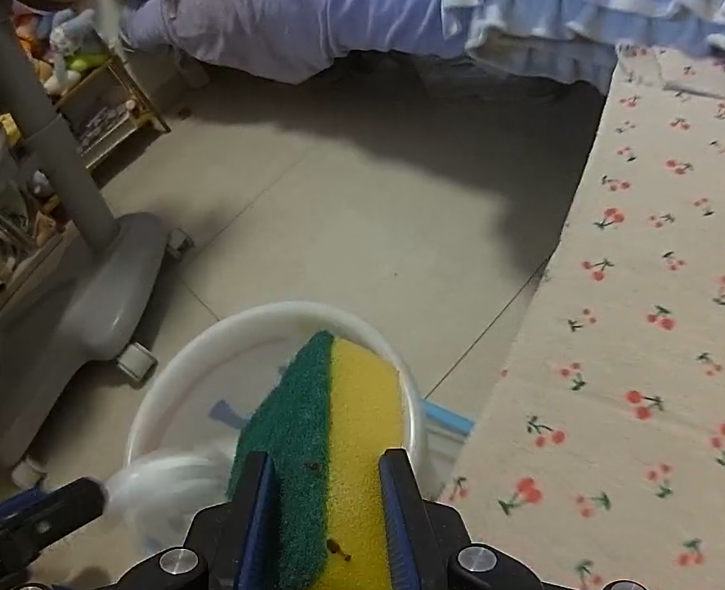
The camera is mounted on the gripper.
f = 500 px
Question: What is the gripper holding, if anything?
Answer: A green and yellow sponge

Question: Could you figure out which of the yellow-green sponge at (333, 458) and the spot at pixel (577, 403) is farther away? Tell me briefly.
Answer: That would be the spot at pixel (577, 403).

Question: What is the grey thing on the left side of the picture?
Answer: A stand base with wheels

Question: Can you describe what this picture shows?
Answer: A gripper holds a green and yellow sponge over a white round bin on a tiled floor, beside a cherry-patterned cloth and a grey wheeled stand.

